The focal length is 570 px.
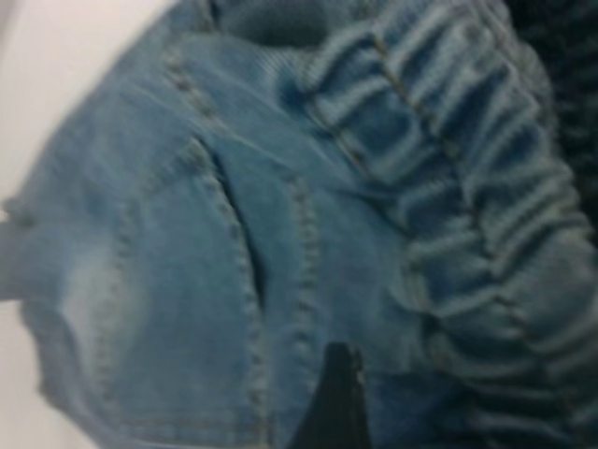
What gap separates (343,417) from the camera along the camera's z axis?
0.093 metres

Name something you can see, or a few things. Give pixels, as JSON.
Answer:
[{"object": "ruched waistband", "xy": [466, 188]}]

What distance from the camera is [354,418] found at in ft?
0.307
